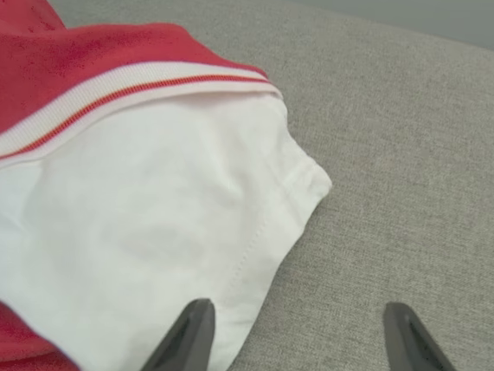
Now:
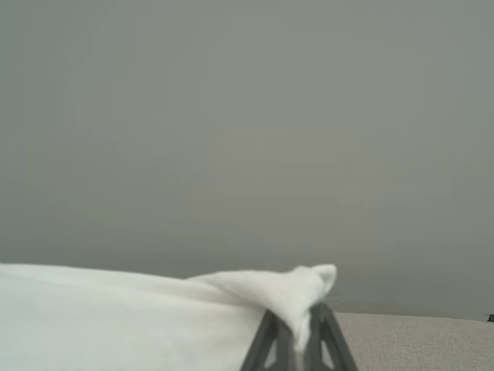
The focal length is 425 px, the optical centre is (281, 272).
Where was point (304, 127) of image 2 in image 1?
out of view
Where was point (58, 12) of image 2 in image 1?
out of view
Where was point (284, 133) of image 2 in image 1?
out of view
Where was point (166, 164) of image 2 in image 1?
out of view
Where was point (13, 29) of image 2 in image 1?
out of view
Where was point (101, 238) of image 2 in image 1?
out of view
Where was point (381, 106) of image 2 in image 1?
out of view
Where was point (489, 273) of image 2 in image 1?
out of view
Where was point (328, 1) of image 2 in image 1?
out of view
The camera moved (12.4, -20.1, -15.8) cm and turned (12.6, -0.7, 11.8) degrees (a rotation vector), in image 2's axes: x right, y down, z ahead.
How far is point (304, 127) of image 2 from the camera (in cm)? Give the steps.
Same point in image 1: out of view, so can't triangulate
Depth by eye ≈ 56.0 cm
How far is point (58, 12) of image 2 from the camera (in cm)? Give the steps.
Same point in image 1: out of view, so can't triangulate
Depth by eye ≈ 49.7 cm
